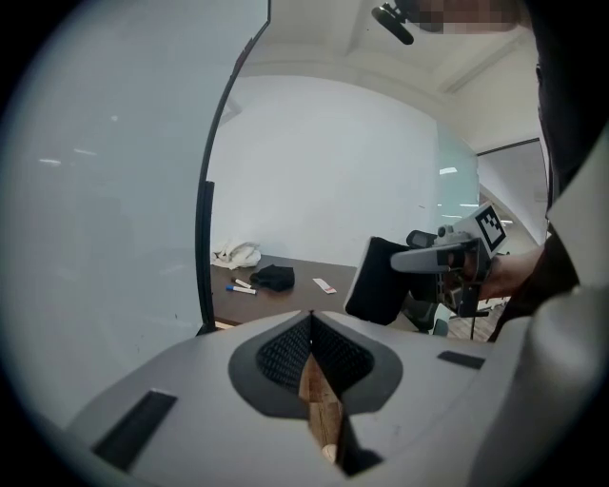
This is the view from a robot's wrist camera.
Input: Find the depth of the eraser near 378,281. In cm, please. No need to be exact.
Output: It's about 17 centimetres away.
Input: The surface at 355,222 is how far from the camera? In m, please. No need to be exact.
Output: The camera is 1.19 metres from the surface at 355,222.
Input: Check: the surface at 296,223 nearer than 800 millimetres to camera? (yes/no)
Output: no
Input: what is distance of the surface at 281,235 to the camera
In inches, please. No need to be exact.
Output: Somewhere near 47 inches.
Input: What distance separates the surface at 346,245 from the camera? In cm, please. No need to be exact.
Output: The depth is 122 centimetres.
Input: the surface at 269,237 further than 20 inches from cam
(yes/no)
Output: yes
